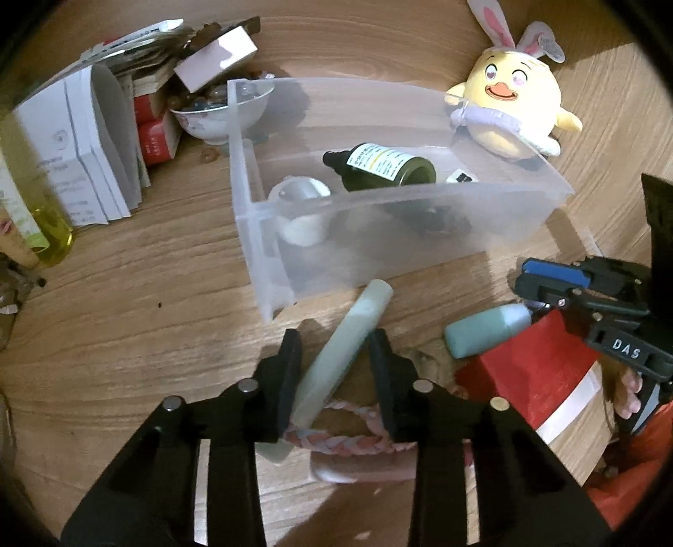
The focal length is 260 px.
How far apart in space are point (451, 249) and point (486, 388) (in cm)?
9.0

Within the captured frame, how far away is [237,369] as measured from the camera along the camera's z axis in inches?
4.63

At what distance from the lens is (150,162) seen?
178mm

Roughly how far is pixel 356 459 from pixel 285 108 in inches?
9.56

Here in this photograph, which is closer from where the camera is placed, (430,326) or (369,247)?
(369,247)

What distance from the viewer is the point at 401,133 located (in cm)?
24.4

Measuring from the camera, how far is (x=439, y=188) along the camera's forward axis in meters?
0.095

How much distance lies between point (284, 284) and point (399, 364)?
6.2 centimetres

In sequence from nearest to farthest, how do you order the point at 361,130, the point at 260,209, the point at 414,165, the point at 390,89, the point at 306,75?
1. the point at 260,209
2. the point at 414,165
3. the point at 390,89
4. the point at 361,130
5. the point at 306,75

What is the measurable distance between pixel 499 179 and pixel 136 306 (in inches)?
13.42

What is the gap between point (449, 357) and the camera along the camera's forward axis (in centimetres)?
13.4

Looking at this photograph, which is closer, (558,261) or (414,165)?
(414,165)

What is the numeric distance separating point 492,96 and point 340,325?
35.1 centimetres

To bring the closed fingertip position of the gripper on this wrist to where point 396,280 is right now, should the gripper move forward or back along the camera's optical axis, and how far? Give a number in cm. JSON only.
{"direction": "forward", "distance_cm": 3.0}

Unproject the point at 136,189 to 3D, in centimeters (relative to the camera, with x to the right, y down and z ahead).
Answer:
(-16.9, -7.0, 16.2)

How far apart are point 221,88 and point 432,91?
0.675ft

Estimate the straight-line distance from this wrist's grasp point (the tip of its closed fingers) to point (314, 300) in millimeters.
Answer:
27

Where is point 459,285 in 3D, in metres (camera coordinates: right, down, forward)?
(0.085, 0.009, 0.164)

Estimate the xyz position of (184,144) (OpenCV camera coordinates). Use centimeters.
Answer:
(-16.6, -13.9, 22.3)

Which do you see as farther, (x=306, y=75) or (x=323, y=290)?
(x=306, y=75)

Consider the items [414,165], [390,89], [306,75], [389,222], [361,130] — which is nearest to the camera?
[389,222]

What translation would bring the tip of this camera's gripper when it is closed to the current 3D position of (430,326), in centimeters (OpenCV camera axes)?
(5.6, -0.2, 1.4)

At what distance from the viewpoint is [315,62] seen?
24.3 centimetres

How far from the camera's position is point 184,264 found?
0.147 meters

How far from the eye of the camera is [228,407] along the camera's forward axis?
67mm

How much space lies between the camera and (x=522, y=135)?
0.726ft

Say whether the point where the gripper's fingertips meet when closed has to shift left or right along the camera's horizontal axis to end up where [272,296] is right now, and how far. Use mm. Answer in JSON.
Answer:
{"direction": "left", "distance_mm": 30}
